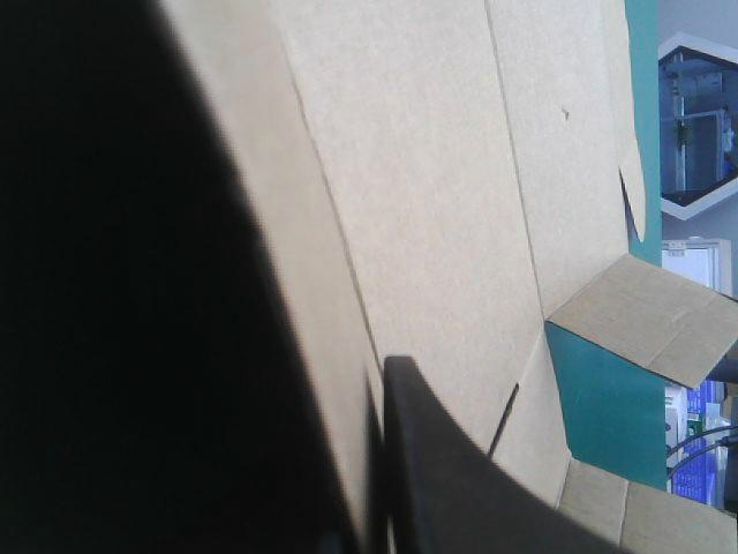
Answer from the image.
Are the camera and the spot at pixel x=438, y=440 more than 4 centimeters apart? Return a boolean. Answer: True
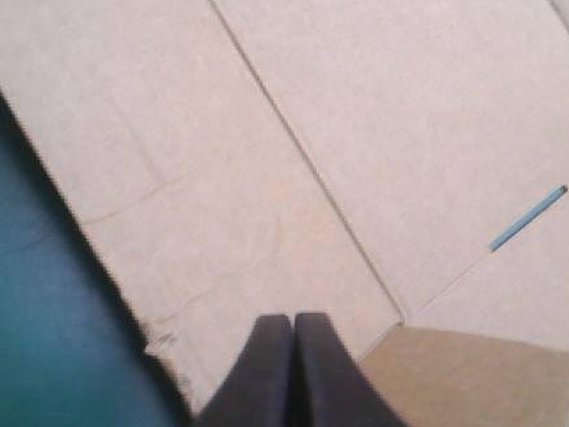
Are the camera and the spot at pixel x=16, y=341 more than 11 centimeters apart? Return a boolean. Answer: True
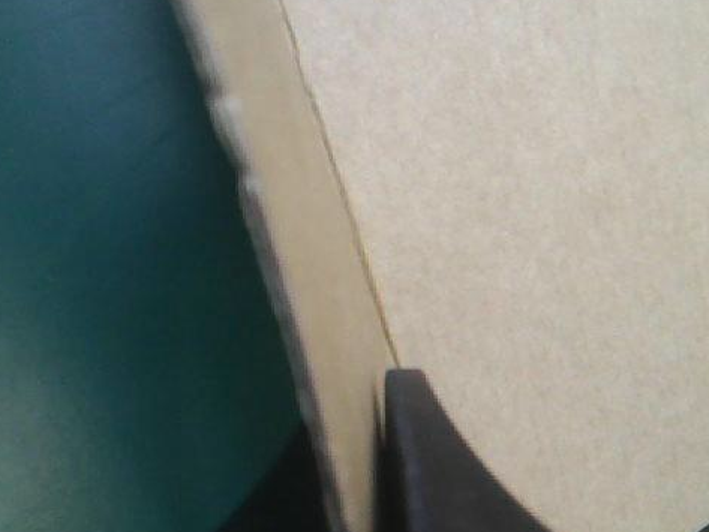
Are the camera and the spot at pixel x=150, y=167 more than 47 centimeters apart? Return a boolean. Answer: False
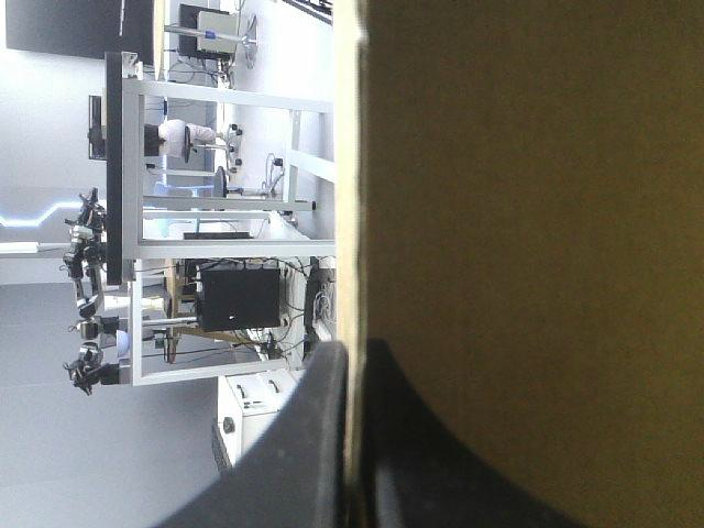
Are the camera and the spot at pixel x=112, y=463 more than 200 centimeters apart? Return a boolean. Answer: True
